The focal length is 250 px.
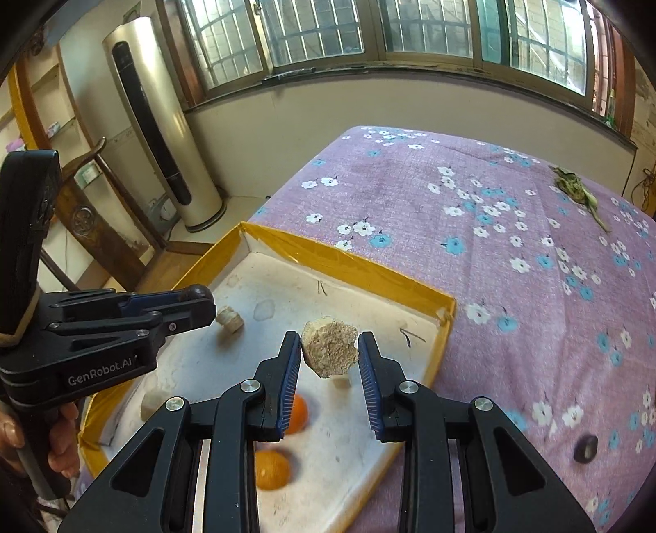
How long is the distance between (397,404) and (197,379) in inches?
7.75

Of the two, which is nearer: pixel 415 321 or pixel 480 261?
pixel 415 321

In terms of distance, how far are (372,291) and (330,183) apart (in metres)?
0.214

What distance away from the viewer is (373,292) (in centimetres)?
22.2

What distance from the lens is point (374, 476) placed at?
0.121 metres

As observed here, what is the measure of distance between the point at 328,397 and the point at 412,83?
1.173m

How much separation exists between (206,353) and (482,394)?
24.2cm

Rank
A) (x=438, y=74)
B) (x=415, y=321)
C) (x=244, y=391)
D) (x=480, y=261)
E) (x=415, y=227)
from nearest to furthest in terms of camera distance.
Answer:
(x=244, y=391), (x=415, y=321), (x=480, y=261), (x=415, y=227), (x=438, y=74)

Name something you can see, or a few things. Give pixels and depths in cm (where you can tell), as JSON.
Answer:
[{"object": "pale rough chunk", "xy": [329, 349], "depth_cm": 11.8}, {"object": "dark fruit", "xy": [585, 449]}]

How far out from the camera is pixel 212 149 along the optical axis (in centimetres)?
159.1

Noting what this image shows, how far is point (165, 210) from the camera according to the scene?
1.695 meters

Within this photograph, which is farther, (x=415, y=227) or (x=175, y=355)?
(x=415, y=227)

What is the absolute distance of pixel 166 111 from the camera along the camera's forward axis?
1098 millimetres

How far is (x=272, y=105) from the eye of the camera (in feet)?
3.828

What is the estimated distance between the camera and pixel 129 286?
688 mm

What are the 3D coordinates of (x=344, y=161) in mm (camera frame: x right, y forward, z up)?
(32, 407, 195)

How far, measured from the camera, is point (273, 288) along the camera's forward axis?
0.249 metres

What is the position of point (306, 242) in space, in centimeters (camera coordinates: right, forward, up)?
(-1.7, 22.9, 2.8)
